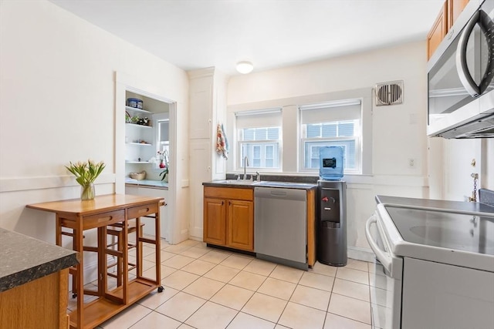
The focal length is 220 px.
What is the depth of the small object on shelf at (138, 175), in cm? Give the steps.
Opposite edges: (129, 176), (146, 173)
True span ≈ 32.8 cm
Span in pixels = √((146 - 129)² + (176 - 173)²) = 17 px
Distance = focal length · true span / span in pixels = 220 · 32.8 / 17 = 424.5 cm
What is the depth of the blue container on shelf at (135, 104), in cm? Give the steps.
Opposite edges: (126, 101), (142, 104)
True span ≈ 30.0 cm
Span in pixels = √((142 - 126)² + (104 - 101)²) = 16 px
Distance = focal length · true span / span in pixels = 220 · 30.0 / 16 = 412.5 cm
